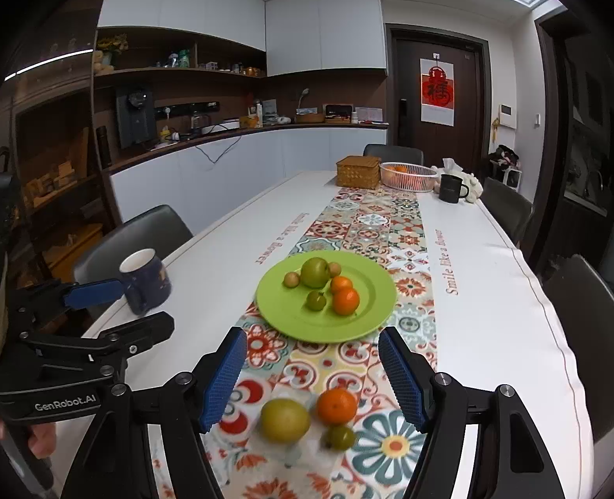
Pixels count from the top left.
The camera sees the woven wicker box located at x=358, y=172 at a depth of 0.888 m.
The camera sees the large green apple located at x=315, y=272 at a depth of 0.376 m.
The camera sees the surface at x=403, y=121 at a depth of 1.954 m.
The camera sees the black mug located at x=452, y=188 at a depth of 0.754 m.
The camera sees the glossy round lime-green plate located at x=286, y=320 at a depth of 0.323 m.
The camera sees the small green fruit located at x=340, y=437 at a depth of 0.172 m.
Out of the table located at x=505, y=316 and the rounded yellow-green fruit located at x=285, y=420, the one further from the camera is the table.
